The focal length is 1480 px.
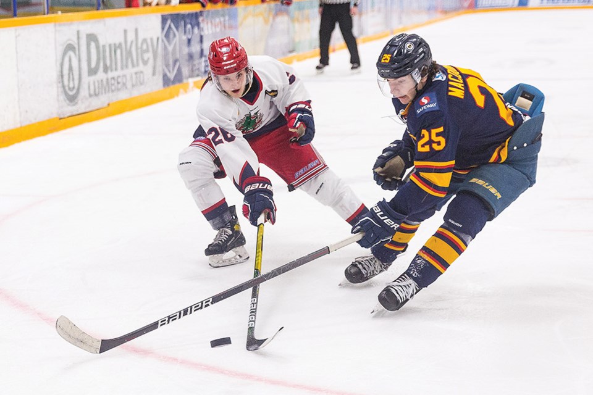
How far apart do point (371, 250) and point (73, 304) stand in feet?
3.43

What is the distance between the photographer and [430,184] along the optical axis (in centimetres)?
416

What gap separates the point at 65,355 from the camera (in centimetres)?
389

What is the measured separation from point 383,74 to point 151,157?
4745 mm

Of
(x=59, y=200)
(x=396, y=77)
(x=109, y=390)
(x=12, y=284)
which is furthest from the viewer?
(x=59, y=200)

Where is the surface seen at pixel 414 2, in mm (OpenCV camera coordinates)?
(2268, -3749, 28375)

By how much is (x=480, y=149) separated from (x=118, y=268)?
1470 mm

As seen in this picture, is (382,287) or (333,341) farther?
(382,287)

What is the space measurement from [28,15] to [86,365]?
6.32 m

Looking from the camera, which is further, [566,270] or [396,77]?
[566,270]

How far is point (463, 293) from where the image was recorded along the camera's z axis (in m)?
4.67

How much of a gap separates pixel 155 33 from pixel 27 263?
281 inches

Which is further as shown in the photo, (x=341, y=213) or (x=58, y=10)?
(x=58, y=10)

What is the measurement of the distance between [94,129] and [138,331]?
6.66 m

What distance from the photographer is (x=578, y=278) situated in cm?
489

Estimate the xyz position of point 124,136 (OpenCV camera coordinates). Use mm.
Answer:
(-1164, -412, 10008)

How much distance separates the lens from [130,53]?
1162 centimetres

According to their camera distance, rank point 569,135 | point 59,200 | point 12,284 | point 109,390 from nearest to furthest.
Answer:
point 109,390 < point 12,284 < point 59,200 < point 569,135

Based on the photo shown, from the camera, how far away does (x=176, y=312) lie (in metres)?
4.02

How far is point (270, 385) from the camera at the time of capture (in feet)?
11.6

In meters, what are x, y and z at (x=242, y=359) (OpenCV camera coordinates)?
(-0.14, 0.42, 3.81)

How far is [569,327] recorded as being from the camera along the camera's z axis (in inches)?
164

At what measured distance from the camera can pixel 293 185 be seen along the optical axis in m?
5.49
